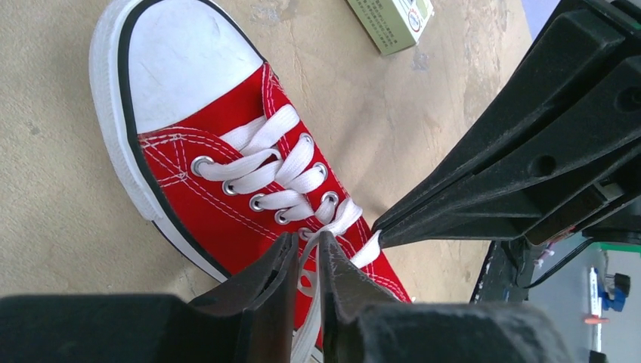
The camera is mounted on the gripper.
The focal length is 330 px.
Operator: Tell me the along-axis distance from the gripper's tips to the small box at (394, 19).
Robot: 17.6 cm
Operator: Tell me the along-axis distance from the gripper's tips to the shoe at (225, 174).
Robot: 1.5 cm
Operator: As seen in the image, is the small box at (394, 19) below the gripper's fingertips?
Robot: no
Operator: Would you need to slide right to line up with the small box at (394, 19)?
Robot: yes
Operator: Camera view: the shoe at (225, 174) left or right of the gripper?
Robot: left
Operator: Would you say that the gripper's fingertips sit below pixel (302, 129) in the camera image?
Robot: yes
